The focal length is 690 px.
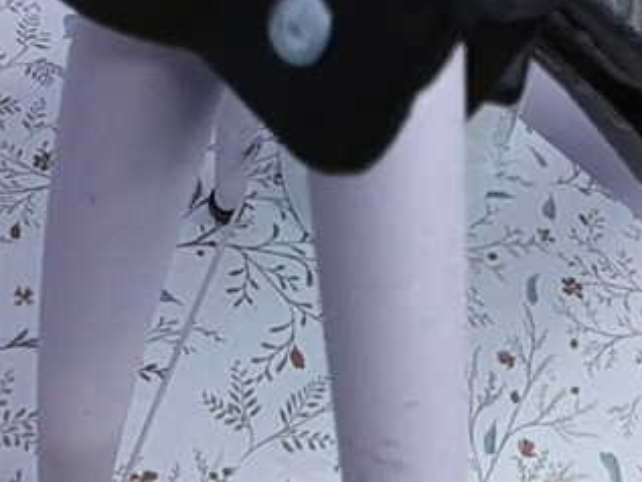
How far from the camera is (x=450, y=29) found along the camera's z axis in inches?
1.57

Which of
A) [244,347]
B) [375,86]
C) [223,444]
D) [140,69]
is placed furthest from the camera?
[244,347]

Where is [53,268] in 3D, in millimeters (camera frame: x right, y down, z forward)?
(-37, 4, 91)

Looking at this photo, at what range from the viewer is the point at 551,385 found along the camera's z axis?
1.252ft

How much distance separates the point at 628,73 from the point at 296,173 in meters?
0.351

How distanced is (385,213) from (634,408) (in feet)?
1.329

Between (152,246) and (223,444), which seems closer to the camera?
(152,246)

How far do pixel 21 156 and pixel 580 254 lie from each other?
376 millimetres

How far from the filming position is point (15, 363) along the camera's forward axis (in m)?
0.279

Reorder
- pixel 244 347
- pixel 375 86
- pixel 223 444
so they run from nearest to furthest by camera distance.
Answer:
1. pixel 375 86
2. pixel 223 444
3. pixel 244 347

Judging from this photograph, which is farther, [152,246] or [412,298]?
[152,246]

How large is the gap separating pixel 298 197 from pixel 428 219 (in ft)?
1.176

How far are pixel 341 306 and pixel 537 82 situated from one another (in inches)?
23.75

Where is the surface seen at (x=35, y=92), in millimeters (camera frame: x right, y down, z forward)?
(-173, -86, 385)

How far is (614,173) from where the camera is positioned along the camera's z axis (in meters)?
0.594

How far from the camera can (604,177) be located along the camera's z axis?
604mm

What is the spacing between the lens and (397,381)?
0.057 metres

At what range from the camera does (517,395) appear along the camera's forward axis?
369 mm

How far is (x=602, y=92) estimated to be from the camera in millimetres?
87

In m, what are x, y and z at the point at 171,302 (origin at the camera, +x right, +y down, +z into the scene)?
(-0.073, 0.030, 0.331)

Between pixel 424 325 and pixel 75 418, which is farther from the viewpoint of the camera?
pixel 75 418

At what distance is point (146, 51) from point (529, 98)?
601 mm

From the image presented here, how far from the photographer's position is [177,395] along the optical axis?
0.299m
